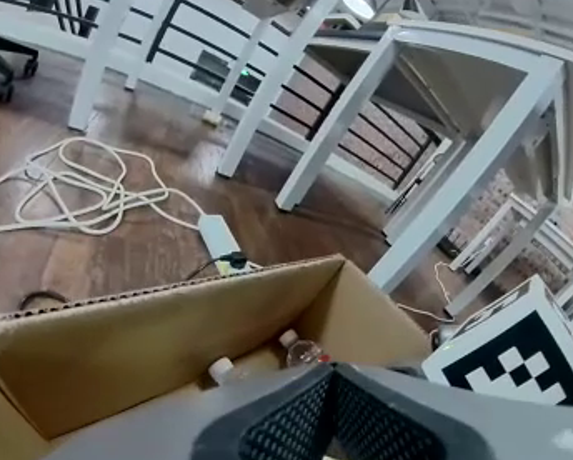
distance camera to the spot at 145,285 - 15.8 inches
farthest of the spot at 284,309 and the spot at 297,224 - the spot at 297,224
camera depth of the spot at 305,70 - 73.5 inches
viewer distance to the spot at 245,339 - 12.9 inches
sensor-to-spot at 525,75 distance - 12.3 inches
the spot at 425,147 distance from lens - 104.3 inches
